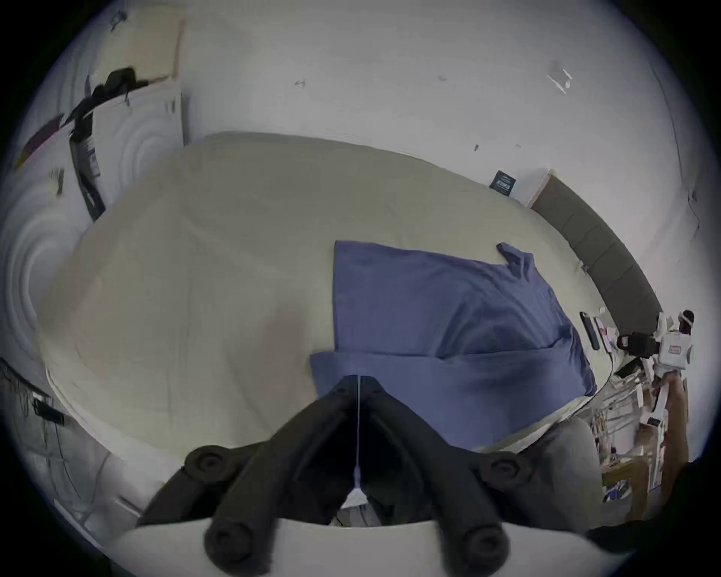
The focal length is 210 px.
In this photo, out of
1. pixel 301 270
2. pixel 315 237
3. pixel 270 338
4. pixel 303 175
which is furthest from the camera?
pixel 303 175

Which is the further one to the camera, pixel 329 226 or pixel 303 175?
pixel 303 175

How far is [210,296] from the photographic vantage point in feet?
0.797

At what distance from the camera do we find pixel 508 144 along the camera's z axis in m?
0.868

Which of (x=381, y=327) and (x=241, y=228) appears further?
(x=241, y=228)

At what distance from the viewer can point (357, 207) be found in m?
0.451

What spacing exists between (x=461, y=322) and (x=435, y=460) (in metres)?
0.302

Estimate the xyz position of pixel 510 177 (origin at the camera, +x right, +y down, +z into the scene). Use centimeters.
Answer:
(96.8, -72.7, 103.7)

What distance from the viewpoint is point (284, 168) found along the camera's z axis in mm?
514

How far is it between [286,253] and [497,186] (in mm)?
1412

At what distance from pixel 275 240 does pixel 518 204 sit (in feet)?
4.617

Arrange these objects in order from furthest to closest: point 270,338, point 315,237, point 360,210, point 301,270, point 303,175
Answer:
point 303,175 > point 360,210 > point 315,237 > point 301,270 > point 270,338

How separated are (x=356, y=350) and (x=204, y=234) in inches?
12.69

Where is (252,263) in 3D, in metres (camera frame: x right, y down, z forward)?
(-0.164, -0.039, 0.293)

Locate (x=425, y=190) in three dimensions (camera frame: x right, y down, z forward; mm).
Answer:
(212, -324, 632)

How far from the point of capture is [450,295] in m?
0.344

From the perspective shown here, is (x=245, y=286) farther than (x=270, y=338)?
Yes

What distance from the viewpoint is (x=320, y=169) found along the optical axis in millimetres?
549

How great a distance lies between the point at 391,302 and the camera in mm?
308

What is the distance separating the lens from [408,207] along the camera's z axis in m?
0.512

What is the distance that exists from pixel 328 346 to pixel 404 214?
0.365m

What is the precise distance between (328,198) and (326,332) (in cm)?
32.2

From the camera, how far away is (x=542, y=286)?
463 millimetres
